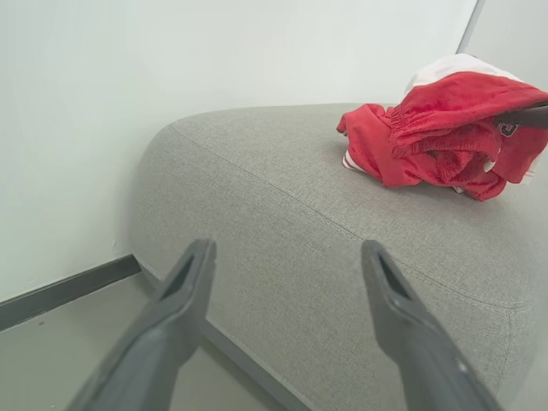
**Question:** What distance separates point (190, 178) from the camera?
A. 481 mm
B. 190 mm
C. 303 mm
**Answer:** A.

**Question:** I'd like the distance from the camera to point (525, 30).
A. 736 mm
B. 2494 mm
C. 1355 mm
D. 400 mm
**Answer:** C.

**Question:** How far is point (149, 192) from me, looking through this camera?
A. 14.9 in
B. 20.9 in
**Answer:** B.

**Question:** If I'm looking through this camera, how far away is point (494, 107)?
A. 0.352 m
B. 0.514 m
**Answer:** A.

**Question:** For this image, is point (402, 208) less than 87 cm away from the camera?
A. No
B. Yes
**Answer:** B.

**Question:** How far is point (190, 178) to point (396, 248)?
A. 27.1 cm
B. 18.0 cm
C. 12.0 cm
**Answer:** A.

